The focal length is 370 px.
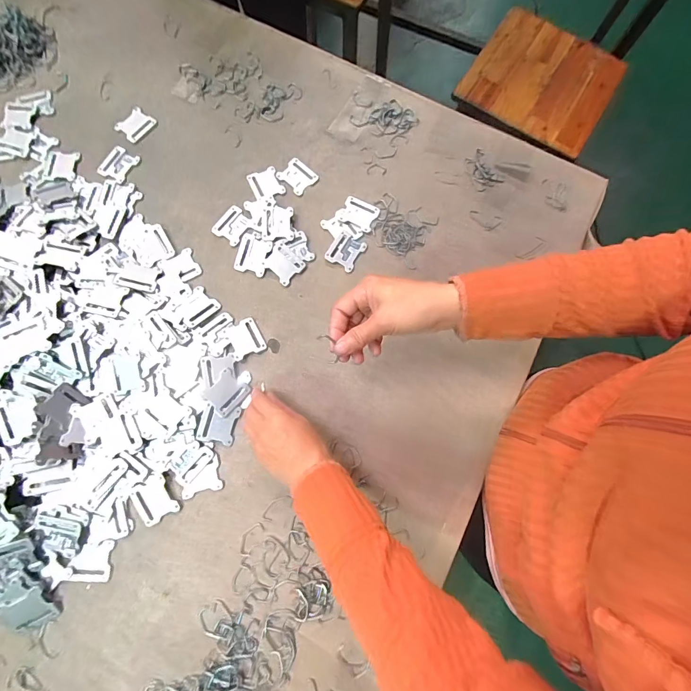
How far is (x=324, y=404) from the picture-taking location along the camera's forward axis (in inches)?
18.74

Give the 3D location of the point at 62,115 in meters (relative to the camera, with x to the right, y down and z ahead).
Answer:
(-0.433, -0.352, 0.564)

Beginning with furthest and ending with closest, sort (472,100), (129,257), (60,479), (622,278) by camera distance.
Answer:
1. (472,100)
2. (129,257)
3. (60,479)
4. (622,278)

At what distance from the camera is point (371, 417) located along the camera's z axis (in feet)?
1.562

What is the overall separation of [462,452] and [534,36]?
3.182ft

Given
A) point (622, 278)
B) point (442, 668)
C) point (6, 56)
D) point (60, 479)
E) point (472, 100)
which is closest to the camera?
point (442, 668)

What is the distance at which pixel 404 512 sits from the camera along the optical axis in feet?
1.487

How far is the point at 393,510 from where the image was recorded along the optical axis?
1.484ft

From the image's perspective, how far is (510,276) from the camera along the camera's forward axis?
0.320 m

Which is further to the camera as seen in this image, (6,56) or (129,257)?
(6,56)

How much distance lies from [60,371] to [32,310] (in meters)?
0.082

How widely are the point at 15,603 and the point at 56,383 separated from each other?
245mm

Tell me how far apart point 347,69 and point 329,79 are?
0.032 m

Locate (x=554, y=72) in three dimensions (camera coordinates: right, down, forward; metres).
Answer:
(0.483, -0.632, 0.852)

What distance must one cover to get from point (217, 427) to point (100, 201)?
0.371m

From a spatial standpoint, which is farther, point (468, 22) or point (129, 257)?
point (468, 22)

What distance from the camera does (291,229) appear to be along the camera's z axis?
0.518m

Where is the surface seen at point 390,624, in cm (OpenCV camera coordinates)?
(3.2, 20.0, 26.5)

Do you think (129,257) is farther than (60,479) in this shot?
Yes

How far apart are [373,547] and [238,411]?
24.2cm

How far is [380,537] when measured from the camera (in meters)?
0.316

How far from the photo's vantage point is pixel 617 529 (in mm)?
194

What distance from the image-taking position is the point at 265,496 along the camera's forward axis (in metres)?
0.453
